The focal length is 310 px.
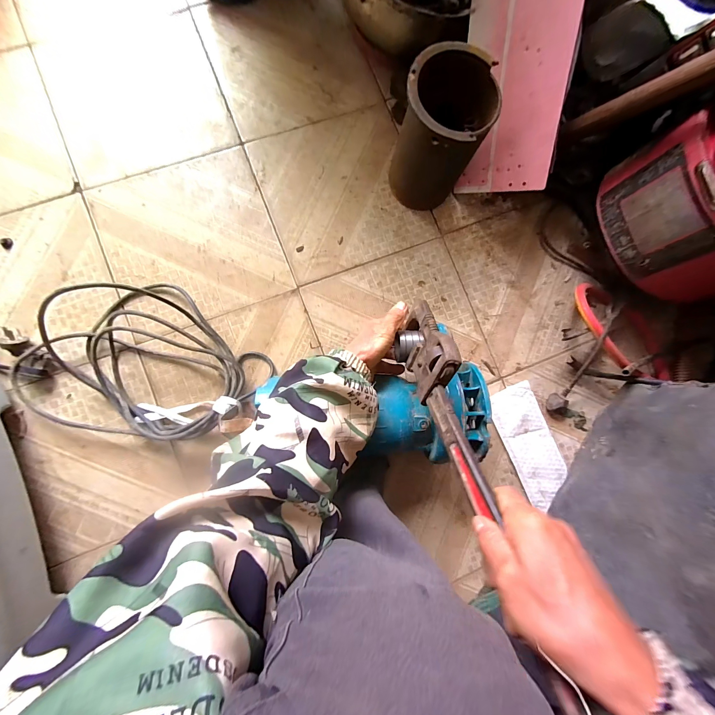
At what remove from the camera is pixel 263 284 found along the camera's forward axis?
0.580m

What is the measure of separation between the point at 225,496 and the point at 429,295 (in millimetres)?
485

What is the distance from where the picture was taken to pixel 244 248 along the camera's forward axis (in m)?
0.584

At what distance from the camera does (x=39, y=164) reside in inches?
22.41

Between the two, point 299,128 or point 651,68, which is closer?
point 651,68

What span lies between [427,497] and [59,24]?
1.130 m

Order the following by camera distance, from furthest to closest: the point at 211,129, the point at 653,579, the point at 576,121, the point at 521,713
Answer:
the point at 211,129, the point at 576,121, the point at 653,579, the point at 521,713

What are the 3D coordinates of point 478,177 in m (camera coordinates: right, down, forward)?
(0.227, -0.337, 0.580)

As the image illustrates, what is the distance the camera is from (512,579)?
21.4cm

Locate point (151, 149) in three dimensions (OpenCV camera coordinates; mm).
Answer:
(-387, -391, 581)

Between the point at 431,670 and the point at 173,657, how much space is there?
0.122 metres

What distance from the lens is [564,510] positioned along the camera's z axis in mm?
522

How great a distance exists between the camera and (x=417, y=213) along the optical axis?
616mm

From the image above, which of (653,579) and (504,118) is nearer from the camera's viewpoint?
(653,579)

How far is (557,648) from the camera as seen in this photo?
19.0 cm

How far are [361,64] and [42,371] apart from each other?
2.748ft

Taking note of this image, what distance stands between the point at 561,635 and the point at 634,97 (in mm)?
658

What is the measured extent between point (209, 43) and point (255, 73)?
0.106 m

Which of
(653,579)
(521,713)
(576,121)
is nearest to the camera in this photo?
(521,713)

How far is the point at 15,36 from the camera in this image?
1.925 ft

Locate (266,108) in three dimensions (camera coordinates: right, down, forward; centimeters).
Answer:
(-18.1, -49.5, 61.6)

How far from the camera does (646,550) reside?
0.429m
